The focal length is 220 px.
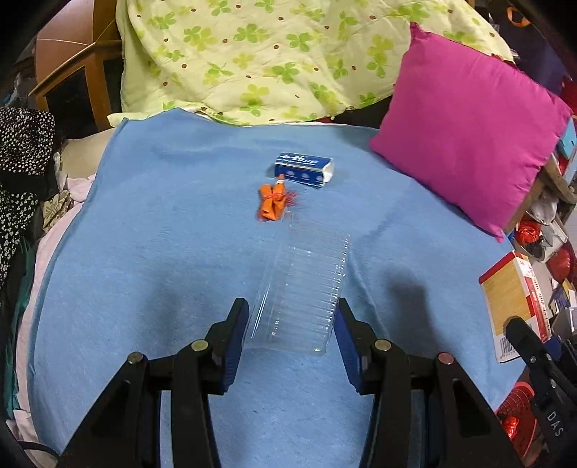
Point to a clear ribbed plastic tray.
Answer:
[303,288]

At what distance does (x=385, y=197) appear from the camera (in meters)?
0.347

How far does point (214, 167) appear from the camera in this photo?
0.403 meters

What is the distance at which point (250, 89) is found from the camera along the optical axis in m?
0.602

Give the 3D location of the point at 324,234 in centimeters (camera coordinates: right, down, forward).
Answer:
(1.9, -0.7, 11.8)

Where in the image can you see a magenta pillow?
(469, 137)

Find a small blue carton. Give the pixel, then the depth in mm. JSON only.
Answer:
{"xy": [305, 169], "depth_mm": 324}

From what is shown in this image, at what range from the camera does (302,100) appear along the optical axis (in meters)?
0.658

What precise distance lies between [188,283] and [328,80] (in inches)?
32.81

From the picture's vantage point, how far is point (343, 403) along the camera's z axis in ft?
0.531

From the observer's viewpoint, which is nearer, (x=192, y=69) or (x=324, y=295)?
(x=324, y=295)

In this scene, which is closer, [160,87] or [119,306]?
[119,306]

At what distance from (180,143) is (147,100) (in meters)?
0.510

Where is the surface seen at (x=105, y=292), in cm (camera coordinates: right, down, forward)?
(-24.5, 6.2, 21.7)

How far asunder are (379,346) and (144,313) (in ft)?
0.808

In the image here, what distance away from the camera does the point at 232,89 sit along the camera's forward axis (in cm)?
58.6

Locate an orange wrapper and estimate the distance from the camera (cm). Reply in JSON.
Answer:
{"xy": [273, 202], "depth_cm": 30.1}

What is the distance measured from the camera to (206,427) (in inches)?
1.50

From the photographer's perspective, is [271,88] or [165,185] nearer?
[165,185]

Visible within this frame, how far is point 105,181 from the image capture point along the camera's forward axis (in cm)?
37.8

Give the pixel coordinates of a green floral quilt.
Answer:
[271,54]

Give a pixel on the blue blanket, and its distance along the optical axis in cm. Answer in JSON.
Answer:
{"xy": [162, 234], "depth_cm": 28.7}

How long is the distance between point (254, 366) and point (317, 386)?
0.062 m
